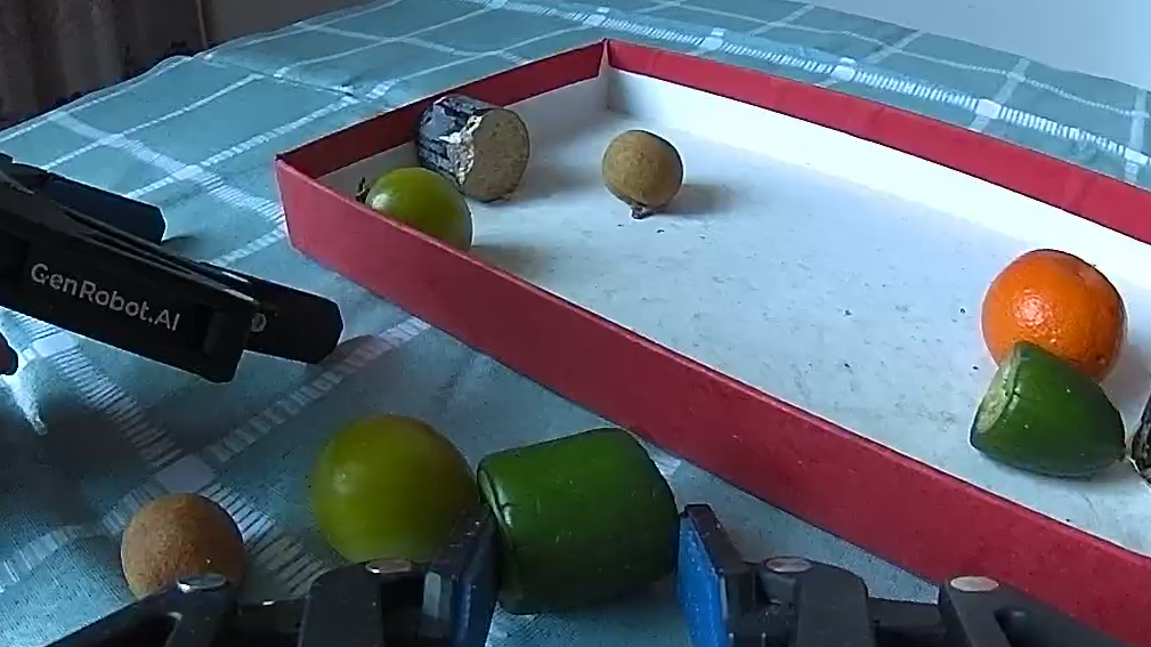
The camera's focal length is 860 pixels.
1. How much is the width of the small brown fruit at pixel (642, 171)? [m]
I'd estimate 0.030m.
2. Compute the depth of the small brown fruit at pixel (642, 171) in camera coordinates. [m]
The small brown fruit at pixel (642, 171) sits about 0.295m away.
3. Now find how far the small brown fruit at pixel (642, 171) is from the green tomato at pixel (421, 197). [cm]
Close to 8.3cm.
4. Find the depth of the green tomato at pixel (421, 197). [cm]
About 25.3cm from the camera.
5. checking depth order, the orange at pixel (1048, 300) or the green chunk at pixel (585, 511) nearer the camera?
Should be the green chunk.
